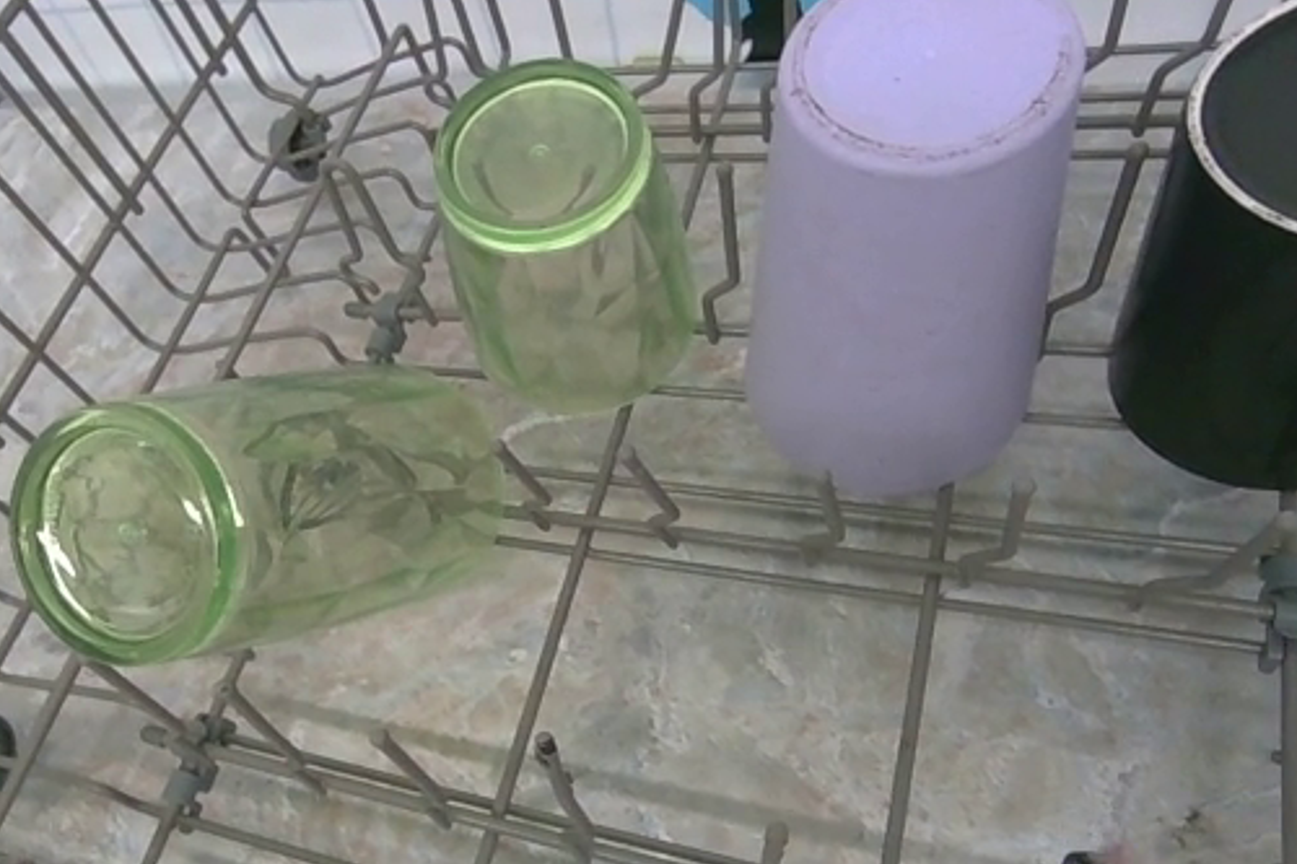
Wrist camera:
length estimate for the green cup seen at (564,229): 111 mm.
the green cup seen at (564,229) physical width: 69 mm.
estimated 3D distance, the green cup seen at (564,229) to the black mug seen at (1228,359): 169 mm.
